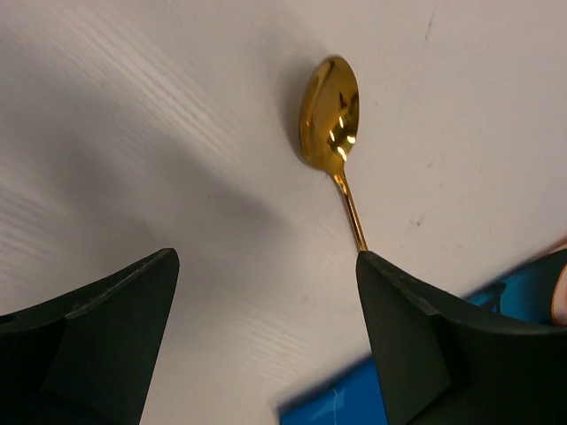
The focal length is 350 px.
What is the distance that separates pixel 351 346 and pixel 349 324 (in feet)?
0.068

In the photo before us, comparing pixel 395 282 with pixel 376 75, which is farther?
pixel 376 75

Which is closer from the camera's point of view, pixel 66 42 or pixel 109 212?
pixel 66 42

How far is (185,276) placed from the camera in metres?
0.189

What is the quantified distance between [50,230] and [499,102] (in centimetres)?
31.5

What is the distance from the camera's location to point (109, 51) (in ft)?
0.484

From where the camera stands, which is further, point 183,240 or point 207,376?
point 207,376

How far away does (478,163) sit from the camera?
0.277 m

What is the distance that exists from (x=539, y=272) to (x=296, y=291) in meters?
0.291

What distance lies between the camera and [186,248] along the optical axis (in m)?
0.185

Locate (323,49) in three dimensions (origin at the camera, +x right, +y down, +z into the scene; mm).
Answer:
(24, -94, 191)

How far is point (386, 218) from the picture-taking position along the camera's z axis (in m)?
0.246

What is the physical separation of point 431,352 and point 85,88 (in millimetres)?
161

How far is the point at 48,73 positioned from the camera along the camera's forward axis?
140mm

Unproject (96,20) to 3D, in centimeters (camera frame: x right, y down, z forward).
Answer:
(-7.7, -8.3, 14.3)

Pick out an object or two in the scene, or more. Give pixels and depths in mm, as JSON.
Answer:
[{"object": "spoon", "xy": [329, 114], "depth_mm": 182}]

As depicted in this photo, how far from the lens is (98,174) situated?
0.157 metres

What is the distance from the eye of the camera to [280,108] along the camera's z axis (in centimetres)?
18.9
